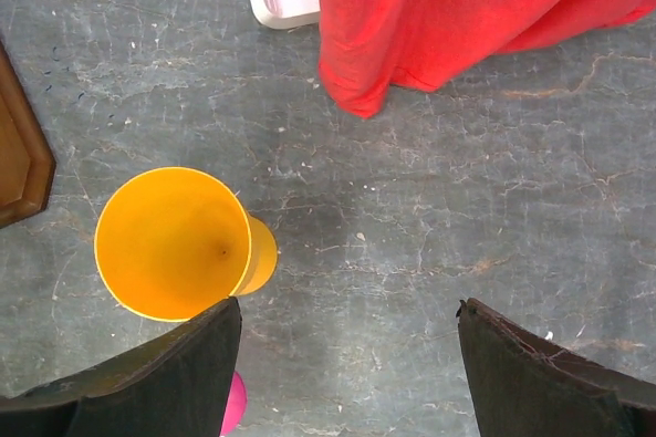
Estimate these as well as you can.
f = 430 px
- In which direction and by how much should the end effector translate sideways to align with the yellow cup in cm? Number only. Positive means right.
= -12.3
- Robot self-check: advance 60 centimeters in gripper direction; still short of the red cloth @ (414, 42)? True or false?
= false
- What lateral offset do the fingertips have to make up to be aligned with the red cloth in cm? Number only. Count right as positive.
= 4.9
